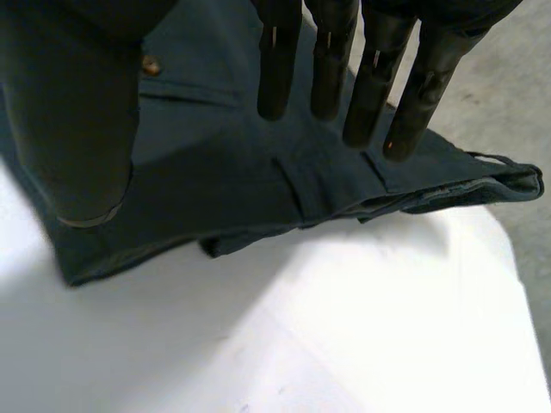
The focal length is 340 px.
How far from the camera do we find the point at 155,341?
0.155 m

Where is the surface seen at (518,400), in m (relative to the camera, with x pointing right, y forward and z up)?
(0.224, 0.306, -0.179)

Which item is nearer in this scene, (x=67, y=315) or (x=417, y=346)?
(x=67, y=315)

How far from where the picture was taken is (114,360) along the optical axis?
0.466ft

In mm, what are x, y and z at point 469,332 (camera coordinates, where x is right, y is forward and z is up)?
(186, 317, -122)

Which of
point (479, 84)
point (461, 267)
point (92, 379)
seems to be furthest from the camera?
point (479, 84)

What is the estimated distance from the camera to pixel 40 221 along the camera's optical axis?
15.5 cm

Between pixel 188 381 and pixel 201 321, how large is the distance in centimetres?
2.9

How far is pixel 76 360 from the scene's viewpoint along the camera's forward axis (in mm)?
134

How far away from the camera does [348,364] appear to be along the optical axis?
0.688 ft

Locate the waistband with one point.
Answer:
[293, 185]

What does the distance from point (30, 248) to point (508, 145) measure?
67.3 centimetres

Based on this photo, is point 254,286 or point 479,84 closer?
point 254,286

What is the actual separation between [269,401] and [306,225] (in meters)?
0.124

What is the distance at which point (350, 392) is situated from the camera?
7.84 inches

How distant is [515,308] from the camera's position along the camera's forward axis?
0.421m

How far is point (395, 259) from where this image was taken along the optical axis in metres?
0.314

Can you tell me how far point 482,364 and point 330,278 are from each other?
0.180 metres
